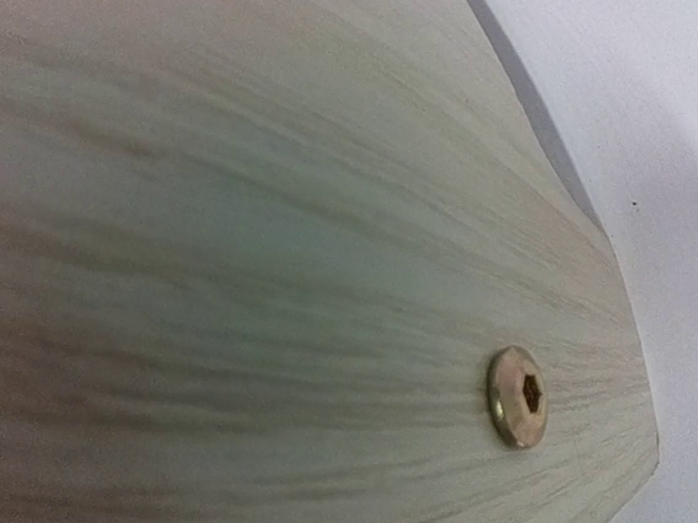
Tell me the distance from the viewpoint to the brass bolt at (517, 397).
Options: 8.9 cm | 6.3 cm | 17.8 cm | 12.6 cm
6.3 cm
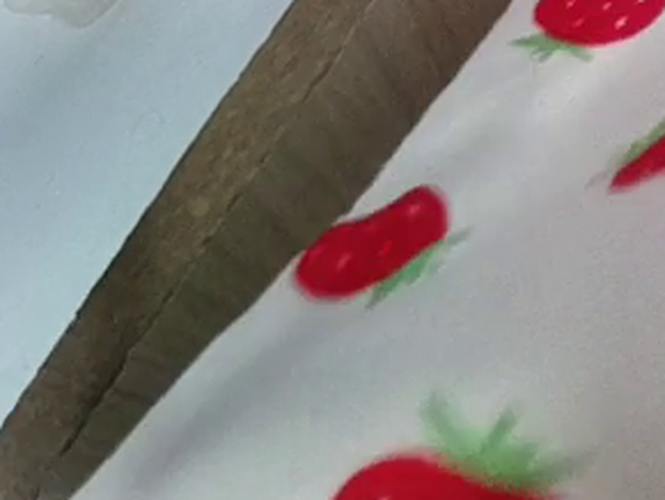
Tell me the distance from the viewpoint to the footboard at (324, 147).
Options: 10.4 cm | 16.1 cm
10.4 cm
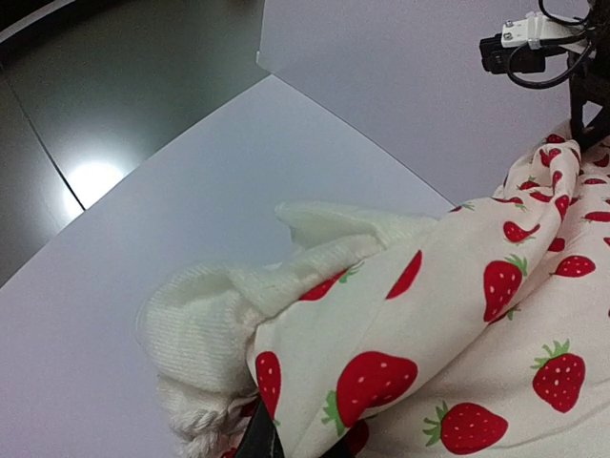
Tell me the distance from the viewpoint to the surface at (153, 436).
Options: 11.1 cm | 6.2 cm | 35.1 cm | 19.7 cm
35.1 cm
